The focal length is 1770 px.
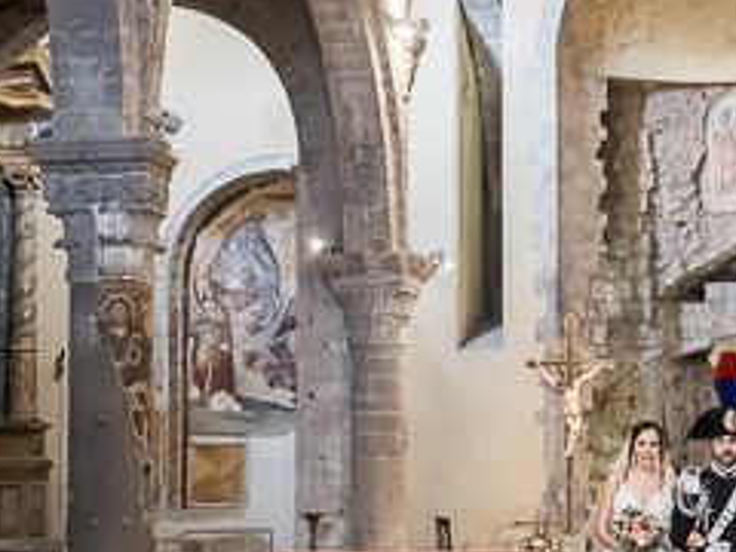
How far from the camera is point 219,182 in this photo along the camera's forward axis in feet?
77.6

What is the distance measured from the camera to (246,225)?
25180 millimetres

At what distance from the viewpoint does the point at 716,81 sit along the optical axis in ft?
73.8

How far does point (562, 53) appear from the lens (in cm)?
2195

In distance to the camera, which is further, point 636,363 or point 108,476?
point 636,363

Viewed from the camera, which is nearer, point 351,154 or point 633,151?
point 351,154

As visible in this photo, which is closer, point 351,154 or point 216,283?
point 351,154

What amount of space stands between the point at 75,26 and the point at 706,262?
13.1m

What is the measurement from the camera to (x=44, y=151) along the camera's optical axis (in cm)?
1092

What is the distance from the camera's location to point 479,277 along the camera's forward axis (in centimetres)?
2189

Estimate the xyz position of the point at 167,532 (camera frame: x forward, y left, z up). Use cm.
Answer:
(2241, 250, -320)

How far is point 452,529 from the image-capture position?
2091 cm

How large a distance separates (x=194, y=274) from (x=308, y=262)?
275 inches

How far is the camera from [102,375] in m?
10.9

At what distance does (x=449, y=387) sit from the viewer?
21.0m

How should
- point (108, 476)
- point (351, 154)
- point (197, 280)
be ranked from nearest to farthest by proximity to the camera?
1. point (108, 476)
2. point (351, 154)
3. point (197, 280)

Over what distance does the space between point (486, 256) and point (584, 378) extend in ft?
10.6

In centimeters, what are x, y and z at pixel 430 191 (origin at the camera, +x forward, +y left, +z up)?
(2112, -75, 100)

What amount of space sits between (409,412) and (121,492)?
10375 mm

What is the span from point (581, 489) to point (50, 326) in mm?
7967

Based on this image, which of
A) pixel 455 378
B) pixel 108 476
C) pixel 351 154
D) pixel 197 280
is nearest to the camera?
pixel 108 476

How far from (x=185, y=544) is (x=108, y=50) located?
10563mm

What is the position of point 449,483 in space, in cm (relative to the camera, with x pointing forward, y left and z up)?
(2094, -96, -245)
